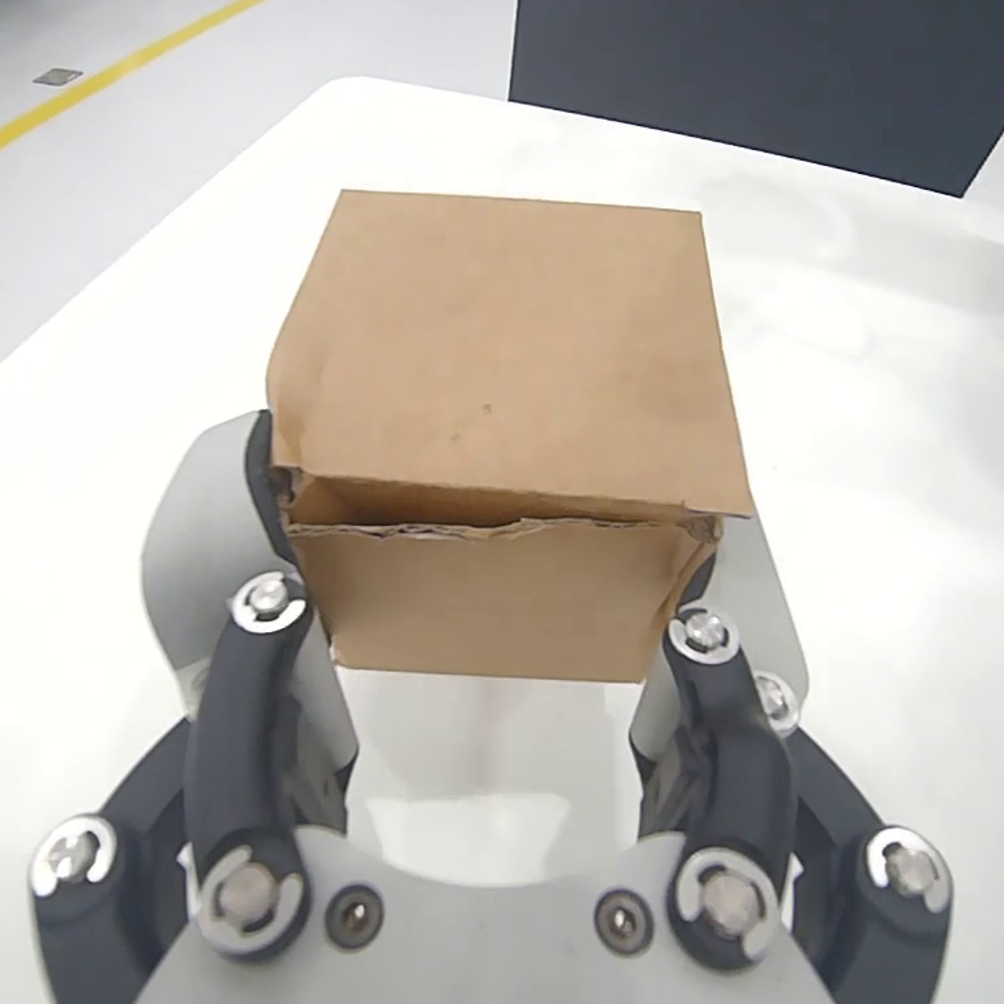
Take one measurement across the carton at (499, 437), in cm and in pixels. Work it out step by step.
Actual size ~ 7.5 cm
Edges: (273, 426), (742, 449)
Size in the image = sqrt((742 - 273)**2 + (449 - 426)**2) = 470 px
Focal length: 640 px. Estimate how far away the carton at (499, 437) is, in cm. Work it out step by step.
Depth = focal length * actual size / size in the image = 640 * 7.5 / 470 = 10.2 cm
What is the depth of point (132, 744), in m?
0.200
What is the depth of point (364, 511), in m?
0.104
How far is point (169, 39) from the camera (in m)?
2.223
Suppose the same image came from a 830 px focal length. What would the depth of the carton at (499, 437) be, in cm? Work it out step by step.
Depth = focal length * actual size / size in the image = 830 * 7.5 / 470 = 13.2 cm
